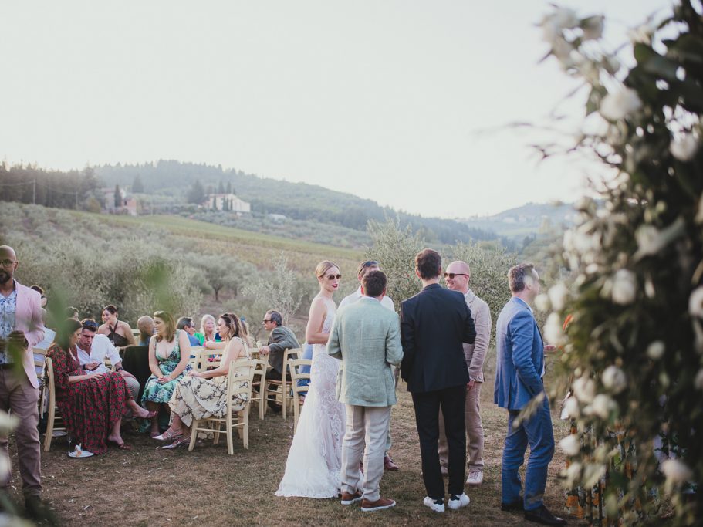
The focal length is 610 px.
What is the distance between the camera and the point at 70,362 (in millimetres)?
8082

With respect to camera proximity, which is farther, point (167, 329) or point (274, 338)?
point (274, 338)

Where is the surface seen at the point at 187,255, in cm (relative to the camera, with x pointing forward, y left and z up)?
(3909, 1057, 49)

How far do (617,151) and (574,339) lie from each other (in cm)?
70

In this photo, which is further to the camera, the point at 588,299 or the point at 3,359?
the point at 3,359

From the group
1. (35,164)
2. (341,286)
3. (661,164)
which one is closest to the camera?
(661,164)

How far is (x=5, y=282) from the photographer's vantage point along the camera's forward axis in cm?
531

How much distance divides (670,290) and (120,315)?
1007 inches

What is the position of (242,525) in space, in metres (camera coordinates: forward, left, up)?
(5.39, 0.96, -2.33)

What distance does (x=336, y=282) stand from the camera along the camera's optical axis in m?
6.60

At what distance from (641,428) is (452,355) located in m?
3.41

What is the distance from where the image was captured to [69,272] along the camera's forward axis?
955 inches

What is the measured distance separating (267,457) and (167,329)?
2.33 meters

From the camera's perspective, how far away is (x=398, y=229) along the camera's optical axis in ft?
69.3

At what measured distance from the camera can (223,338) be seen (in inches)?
365

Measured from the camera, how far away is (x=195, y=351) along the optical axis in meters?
10.5

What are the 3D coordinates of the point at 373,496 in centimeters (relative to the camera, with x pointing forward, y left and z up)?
(565, -20, -216)

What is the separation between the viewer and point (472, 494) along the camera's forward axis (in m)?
6.17

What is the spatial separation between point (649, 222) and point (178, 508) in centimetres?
532

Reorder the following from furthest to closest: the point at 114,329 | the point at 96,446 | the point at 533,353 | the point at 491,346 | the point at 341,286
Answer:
the point at 341,286 → the point at 491,346 → the point at 114,329 → the point at 96,446 → the point at 533,353

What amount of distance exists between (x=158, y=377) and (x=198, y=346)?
2.52 metres

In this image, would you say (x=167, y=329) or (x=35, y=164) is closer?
(x=167, y=329)

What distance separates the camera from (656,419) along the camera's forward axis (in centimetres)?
212
